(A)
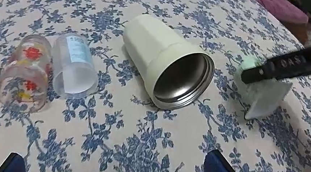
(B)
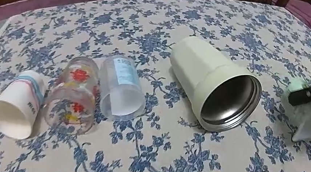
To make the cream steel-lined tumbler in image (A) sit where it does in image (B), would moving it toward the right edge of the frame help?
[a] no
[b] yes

b

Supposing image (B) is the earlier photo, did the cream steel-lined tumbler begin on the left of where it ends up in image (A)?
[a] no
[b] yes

a

